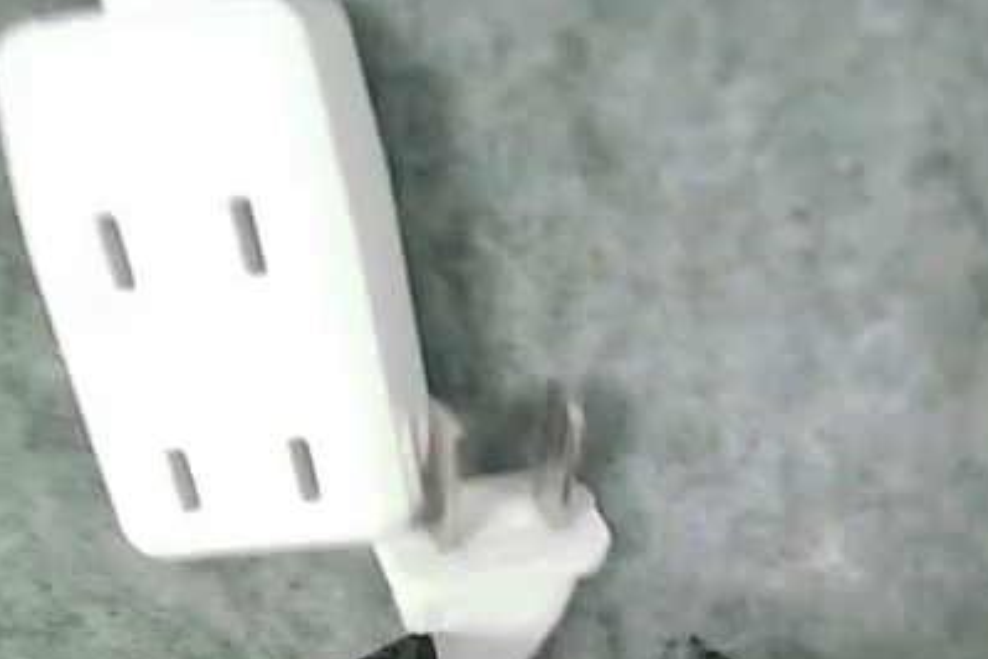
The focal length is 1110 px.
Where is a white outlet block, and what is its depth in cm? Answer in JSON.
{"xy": [196, 268], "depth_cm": 9.7}
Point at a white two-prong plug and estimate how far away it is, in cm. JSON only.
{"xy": [501, 563], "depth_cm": 12.0}
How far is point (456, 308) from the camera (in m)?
0.118
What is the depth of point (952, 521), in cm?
12.5
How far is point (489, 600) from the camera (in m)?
0.122
